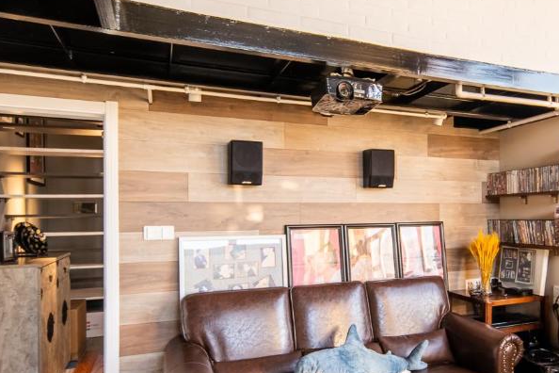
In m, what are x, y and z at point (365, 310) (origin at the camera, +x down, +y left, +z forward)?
(0.90, -0.63, 2.93)

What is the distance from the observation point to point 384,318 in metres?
2.92

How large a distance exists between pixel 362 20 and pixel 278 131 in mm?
1057

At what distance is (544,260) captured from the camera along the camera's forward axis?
120 inches

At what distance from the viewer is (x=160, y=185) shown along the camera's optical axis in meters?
2.97

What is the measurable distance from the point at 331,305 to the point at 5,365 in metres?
2.47

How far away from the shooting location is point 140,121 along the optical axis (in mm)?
2974

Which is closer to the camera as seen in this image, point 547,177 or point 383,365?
point 383,365

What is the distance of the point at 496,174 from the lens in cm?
351

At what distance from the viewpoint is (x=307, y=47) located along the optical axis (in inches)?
90.7

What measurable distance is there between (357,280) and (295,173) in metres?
0.94

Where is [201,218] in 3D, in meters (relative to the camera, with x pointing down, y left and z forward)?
(0.23, 0.51, 3.02)

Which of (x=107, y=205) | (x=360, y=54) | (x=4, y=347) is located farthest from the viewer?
(x=4, y=347)

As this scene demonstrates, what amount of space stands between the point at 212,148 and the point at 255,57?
780mm

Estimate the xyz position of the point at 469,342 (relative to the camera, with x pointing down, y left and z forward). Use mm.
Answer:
(1082, -1320, 2697)

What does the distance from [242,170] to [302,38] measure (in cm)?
101

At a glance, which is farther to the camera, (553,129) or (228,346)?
(553,129)

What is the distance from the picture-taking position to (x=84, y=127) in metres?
4.21

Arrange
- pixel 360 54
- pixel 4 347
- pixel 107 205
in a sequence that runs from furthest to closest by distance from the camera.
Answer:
pixel 4 347 → pixel 107 205 → pixel 360 54

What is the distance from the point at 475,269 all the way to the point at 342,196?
143cm

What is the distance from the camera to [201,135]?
306 cm

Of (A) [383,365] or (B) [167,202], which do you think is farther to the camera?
(B) [167,202]

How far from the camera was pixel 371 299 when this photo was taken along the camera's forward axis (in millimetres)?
2994
